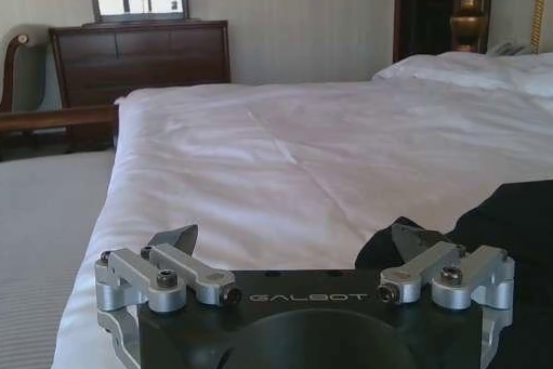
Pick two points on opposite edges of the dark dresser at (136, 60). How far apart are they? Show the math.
Actual size ≈ 113.9 cm
Endpoints: (56, 68), (227, 51)
Apparent size = sqrt((227 - 56)^2 + (68 - 51)^2) = 172 px
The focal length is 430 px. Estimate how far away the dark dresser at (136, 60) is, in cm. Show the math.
Depth = focal length * actual size / apparent size = 430 * 113.9 / 172 = 284.8 cm
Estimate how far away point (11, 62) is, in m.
2.484
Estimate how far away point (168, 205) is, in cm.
57.7
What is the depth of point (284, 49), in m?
3.648
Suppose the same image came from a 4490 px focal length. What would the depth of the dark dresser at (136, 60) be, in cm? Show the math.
Depth = focal length * actual size / apparent size = 4490 * 113.9 / 172 = 2973.3 cm
